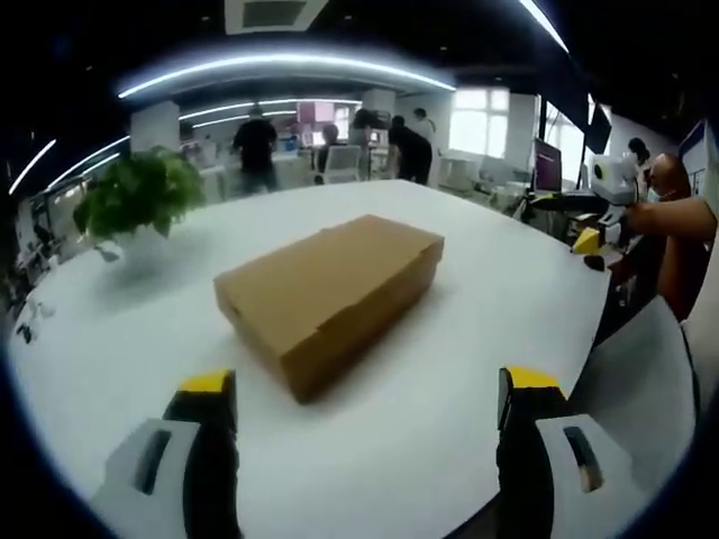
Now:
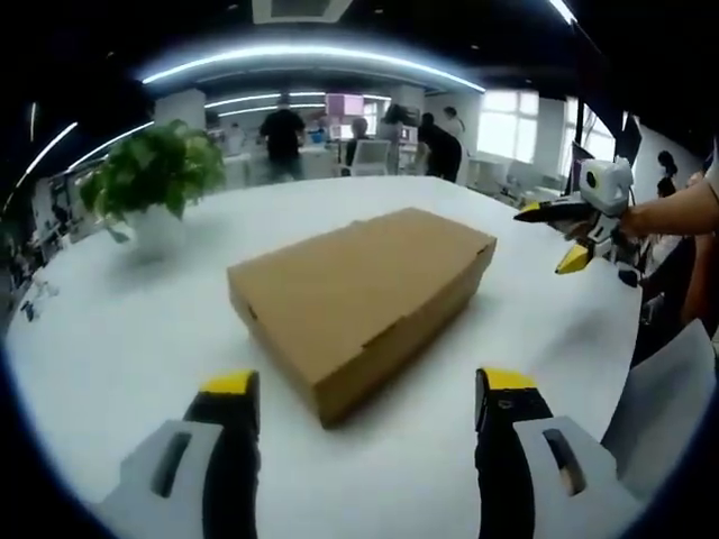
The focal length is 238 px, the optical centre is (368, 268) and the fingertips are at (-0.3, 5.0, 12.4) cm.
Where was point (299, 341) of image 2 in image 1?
[270, 328]
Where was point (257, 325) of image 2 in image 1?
[239, 320]
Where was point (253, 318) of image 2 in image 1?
[237, 315]
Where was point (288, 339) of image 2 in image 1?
[261, 327]
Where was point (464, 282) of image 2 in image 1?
[409, 276]
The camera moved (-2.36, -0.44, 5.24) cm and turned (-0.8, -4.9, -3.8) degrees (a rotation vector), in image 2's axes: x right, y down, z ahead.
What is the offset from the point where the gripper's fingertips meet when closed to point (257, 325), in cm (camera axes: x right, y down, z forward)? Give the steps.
Match in image 1: (239, 320)
Lens distortion: large, but it mostly cancels out here
Without the rotation = (239, 320) rotated by (0.8, 4.9, 3.8) degrees = (262, 307)
Parallax in y = 307 - 325 = -18 px
Pixels from centre = 307 - 268 = 39 px
Depth = (focal length * move down - pixels from centre * move ahead) / parallax = (238 * (-0.44) - 39 * 5.24) / (-18) = (-104.72 - 204.36) / (-18) = -309.08 / (-18) = 17.2 cm
Right of the camera ≈ -8.8 cm
Down from the camera ≈ 4.6 cm
Offset = (right, down, depth) - fingertips = (-8.8, 4.6, 17.2) - (-0.3, 5.0, 12.4) = (-8.5, -0.4, 4.8) cm
Is that point where the fingertips would close? no
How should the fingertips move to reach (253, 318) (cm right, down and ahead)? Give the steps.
Match in image 1: (237, 315)
Lens distortion: large, but it mostly cancels out here
Without the rotation = (237, 315) rotated by (0.8, 4.9, 3.8) degrees = (260, 302)
Parallax in y = 302 - 318 = -16 px
Pixels from centre = 302 - 268 = 34 px
Depth = (focal length * move down - pixels from centre * move ahead) / parallax = (238 * (-0.44) - 34 * 5.24) / (-16) = (-104.72 - 178.16) / (-16) = -282.88 / (-16) = 17.7 cm
Right of the camera ≈ -9.5 cm
Down from the camera ≈ 4.2 cm
Offset = (right, down, depth) - fingertips = (-9.5, 4.2, 17.7) - (-0.3, 5.0, 12.4) = (-9.2, -0.8, 5.3) cm
Is that point where the fingertips would close? no
